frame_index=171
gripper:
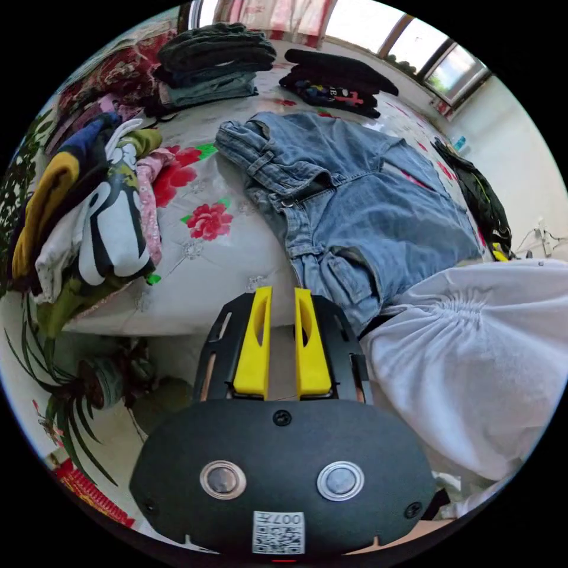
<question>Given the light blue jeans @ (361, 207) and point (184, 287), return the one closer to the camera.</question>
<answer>point (184, 287)</answer>
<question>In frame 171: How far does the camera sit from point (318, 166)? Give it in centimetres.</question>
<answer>23 cm</answer>
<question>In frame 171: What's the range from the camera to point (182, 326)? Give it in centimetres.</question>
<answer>22 cm</answer>
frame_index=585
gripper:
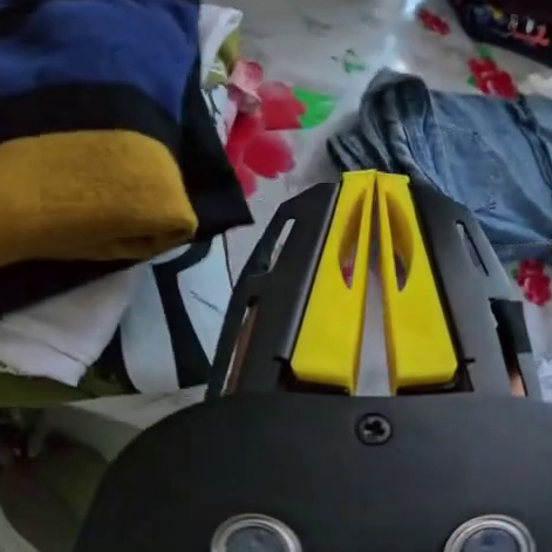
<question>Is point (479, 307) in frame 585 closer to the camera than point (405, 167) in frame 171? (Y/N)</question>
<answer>Y</answer>
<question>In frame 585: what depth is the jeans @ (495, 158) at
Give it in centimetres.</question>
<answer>37 cm</answer>
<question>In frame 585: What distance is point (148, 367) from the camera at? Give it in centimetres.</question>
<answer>19 cm</answer>
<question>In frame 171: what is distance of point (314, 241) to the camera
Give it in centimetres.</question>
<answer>24 cm</answer>
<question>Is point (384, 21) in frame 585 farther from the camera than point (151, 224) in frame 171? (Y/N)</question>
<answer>Y</answer>
